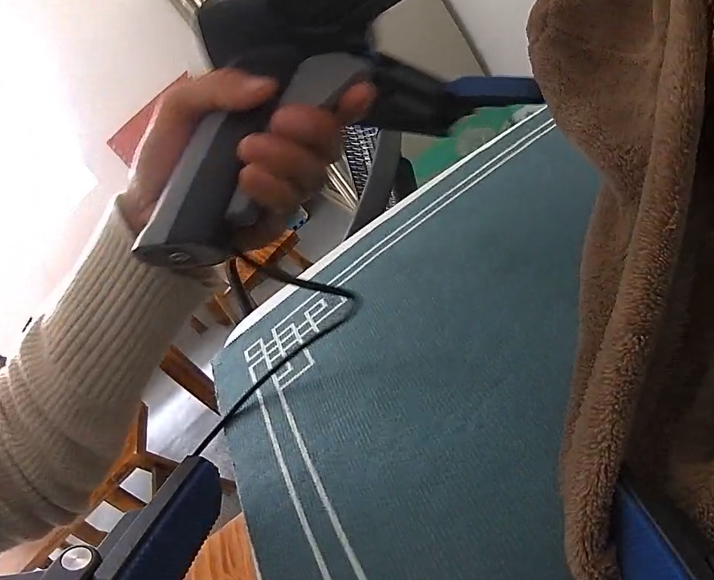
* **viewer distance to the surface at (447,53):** 1.0 meters
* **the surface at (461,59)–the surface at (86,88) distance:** 2.3 meters
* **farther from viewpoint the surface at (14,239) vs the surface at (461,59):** the surface at (14,239)
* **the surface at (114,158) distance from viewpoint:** 2.4 meters
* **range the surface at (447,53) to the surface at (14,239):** 2.9 meters
